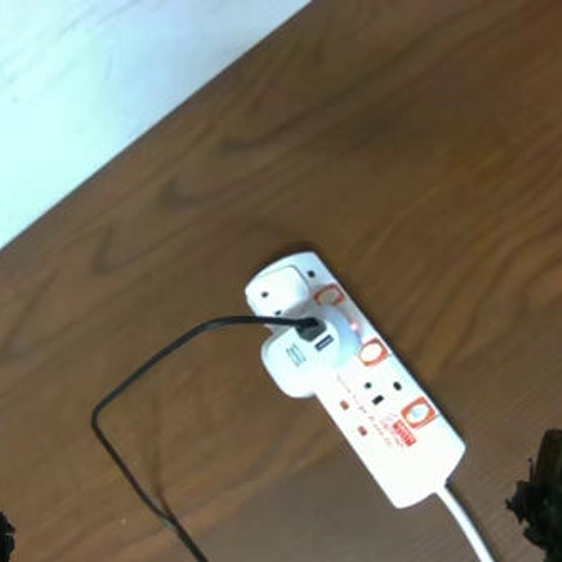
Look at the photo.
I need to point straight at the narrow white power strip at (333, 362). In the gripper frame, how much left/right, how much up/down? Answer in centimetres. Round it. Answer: Go 7 cm right and 13 cm down.
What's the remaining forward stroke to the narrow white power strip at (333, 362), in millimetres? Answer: Looks like 267 mm.
